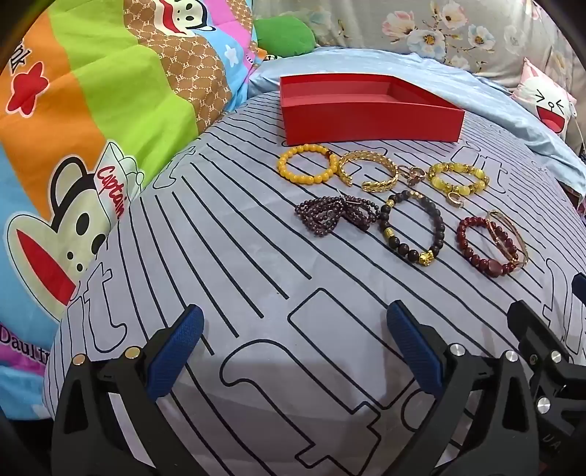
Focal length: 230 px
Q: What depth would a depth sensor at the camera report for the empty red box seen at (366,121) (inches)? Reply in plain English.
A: About 8.7 in.
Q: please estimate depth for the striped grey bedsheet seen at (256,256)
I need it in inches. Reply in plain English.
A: About 6.0 in.
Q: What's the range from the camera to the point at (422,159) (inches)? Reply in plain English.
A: About 8.3 in.
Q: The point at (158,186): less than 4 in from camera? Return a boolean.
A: False
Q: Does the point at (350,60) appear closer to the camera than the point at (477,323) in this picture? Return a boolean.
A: False
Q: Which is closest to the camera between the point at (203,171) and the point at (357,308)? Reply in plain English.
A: The point at (357,308) is closer.
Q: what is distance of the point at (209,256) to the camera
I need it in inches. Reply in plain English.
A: 6.2 in or so.
